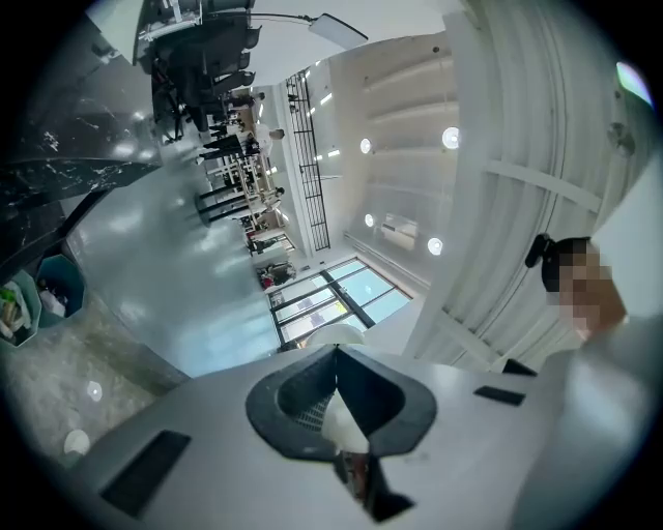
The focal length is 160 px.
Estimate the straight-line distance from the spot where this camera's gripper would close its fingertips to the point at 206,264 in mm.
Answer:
2485

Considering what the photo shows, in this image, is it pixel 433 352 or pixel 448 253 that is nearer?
pixel 448 253

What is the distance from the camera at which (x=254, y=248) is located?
7.503 meters

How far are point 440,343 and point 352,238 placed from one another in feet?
21.113

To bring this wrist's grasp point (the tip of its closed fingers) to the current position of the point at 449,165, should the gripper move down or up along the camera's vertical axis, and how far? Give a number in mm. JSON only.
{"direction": "up", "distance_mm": 3146}

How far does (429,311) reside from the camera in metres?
2.070

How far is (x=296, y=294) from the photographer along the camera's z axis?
6.010 metres

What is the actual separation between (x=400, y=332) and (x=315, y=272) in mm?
4141

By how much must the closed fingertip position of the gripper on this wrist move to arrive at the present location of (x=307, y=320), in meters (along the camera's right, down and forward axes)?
(-0.927, 1.789, 5.030)

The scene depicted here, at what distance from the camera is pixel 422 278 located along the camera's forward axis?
198.46 inches

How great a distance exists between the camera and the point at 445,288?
1788mm

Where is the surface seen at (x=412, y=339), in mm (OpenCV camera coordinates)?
(1458, 1346, 2574)

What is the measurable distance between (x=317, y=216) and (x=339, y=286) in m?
3.325

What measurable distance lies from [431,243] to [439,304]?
3026 mm

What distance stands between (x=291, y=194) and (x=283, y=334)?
212.71 inches

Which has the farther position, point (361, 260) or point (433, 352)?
point (361, 260)

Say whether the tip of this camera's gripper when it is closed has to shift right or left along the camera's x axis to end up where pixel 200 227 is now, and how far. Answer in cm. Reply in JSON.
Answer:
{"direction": "left", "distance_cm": 195.1}

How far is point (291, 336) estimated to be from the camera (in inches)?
185.37

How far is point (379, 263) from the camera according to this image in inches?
258.45

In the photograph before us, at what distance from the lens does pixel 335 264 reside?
22.800 ft

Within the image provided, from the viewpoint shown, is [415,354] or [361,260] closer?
[415,354]

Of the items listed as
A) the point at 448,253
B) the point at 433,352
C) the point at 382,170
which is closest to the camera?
the point at 448,253

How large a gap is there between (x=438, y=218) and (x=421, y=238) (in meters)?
0.986

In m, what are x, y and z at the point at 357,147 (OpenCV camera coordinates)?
(1.072, -5.385, 6.014)

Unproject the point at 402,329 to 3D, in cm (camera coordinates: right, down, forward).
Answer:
(188.2, 174.4, 394.3)

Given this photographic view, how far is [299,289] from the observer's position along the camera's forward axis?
20.459 ft

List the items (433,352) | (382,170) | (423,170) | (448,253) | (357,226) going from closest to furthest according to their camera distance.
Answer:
(448,253) → (433,352) → (423,170) → (382,170) → (357,226)
